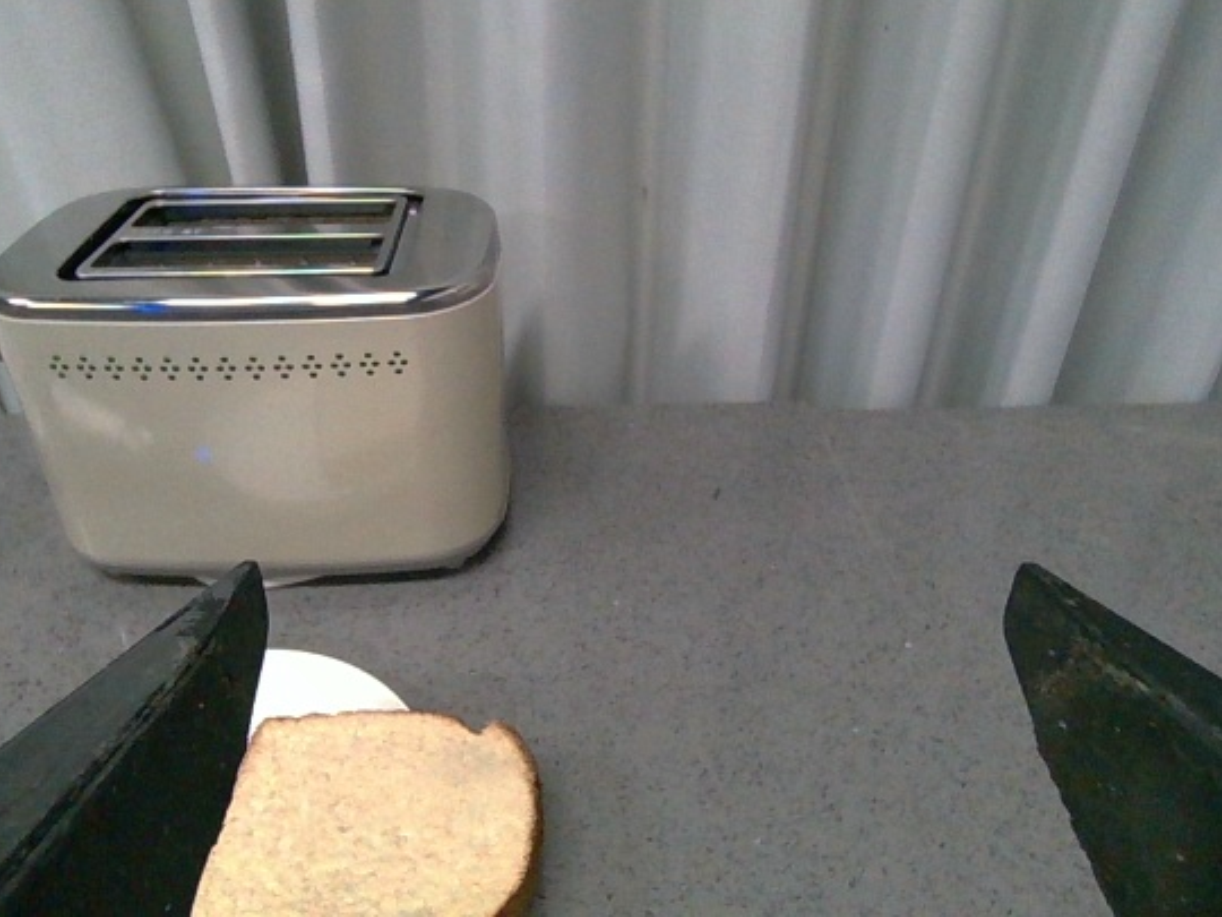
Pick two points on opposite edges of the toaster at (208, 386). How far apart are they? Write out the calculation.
Actual span ≈ 23.8 cm
Endpoints: (14, 386), (501, 386)
Span in pixels = 501 - 14 = 487 px
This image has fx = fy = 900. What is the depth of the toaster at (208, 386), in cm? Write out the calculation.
Depth = focal length * actual span / span in pixels = 900 * 23.8 / 487 = 44.0 cm
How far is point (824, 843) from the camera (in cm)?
37.2
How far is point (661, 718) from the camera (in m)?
0.43
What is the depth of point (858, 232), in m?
0.65
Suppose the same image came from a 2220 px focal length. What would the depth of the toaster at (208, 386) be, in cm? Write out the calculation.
Depth = focal length * actual span / span in pixels = 2220 * 23.8 / 487 = 108.5 cm
